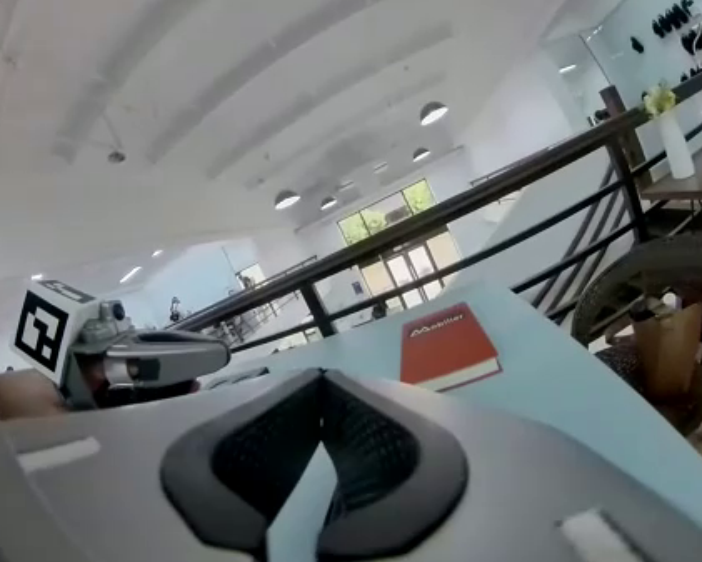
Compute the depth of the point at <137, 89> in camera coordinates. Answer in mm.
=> The point at <137, 89> sits about 1842 millimetres away.
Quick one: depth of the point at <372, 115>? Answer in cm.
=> It's about 490.8 centimetres away.
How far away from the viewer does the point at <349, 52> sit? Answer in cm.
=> The depth is 296.1 centimetres.
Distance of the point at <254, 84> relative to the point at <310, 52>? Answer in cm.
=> I get 97.3 centimetres.
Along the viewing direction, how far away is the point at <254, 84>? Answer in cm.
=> Estimated at 283.4 centimetres.
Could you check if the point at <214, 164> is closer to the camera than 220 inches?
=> yes
